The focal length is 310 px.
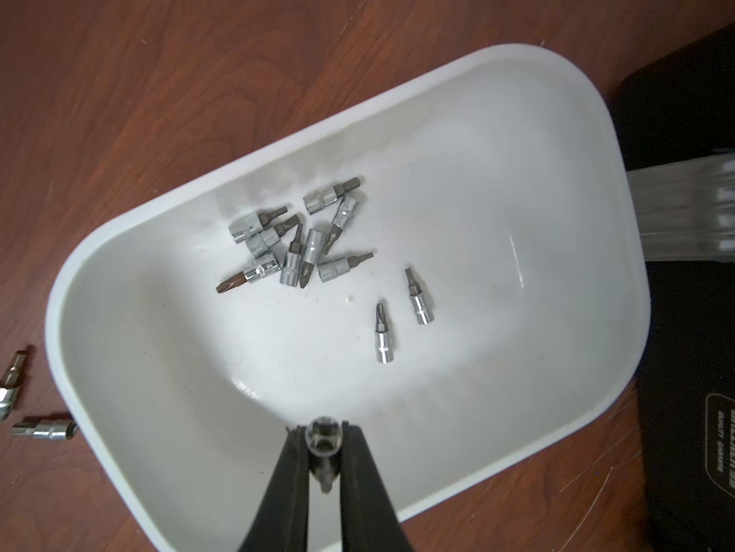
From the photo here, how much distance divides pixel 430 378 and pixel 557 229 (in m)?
0.109

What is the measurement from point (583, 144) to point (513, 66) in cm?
4.7

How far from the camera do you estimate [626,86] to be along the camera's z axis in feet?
0.671

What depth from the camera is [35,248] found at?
15.0 centimetres

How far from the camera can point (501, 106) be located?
16.0 cm

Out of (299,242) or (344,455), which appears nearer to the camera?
(344,455)

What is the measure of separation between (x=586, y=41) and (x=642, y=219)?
0.111 m

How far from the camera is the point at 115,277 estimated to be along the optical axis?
0.459 ft

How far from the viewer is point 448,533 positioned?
245mm

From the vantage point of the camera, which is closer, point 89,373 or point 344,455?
point 344,455

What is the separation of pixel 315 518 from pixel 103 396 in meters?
0.113

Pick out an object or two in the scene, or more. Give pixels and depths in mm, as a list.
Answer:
- shallow white plastic storage box (545, 191): 174 mm

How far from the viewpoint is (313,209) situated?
0.588ft

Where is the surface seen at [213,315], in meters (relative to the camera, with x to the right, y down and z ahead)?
(-0.094, 0.022, 0.177)

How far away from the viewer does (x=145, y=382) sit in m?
0.153

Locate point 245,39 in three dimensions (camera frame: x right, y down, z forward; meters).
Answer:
(-0.068, -0.122, 0.161)

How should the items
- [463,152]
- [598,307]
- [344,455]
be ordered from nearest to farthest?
[344,455], [598,307], [463,152]

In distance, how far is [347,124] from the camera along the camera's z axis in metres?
0.124
